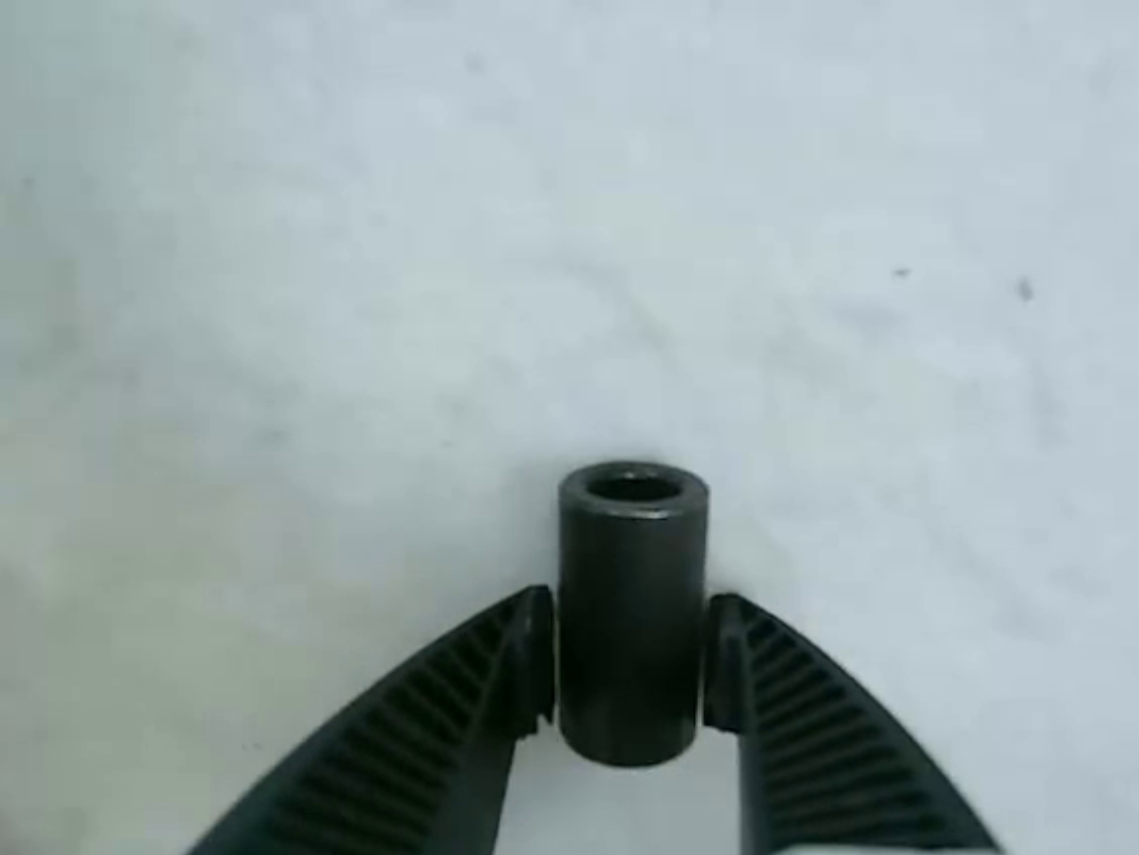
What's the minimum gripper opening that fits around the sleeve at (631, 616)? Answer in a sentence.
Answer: Side to side, the width of the sleeve at (631, 616) is about 2.0 cm.
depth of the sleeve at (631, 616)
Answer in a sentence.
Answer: The sleeve at (631, 616) appears at a camera distance of 11.8 cm.
